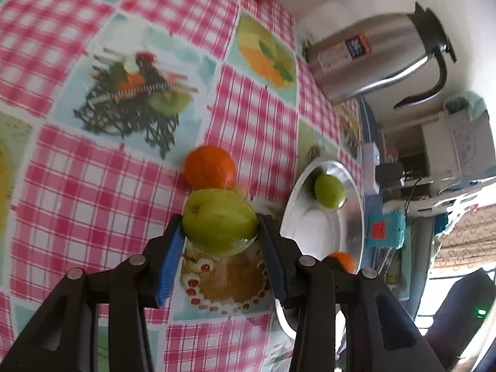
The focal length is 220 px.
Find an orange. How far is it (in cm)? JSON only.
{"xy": [208, 167], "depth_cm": 14.2}
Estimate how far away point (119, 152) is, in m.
0.136
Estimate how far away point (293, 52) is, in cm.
29.6
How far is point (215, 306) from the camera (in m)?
0.155
